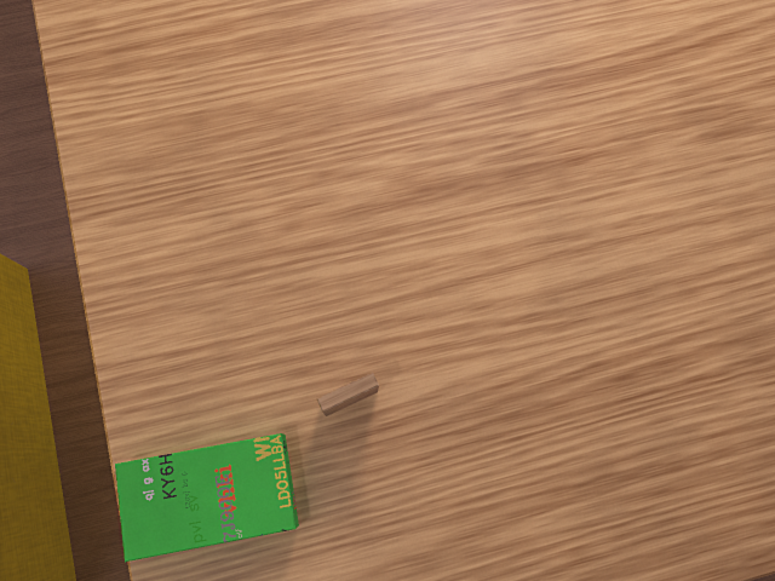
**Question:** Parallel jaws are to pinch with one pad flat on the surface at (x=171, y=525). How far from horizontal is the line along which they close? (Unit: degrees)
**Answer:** 90

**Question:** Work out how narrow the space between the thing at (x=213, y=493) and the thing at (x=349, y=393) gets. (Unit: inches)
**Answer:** 1.1

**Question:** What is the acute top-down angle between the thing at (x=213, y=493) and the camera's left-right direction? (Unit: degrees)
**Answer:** 10

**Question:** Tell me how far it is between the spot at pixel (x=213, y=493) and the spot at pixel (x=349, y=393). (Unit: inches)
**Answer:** 4.0

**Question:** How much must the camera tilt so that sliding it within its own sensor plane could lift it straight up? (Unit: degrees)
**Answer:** 77

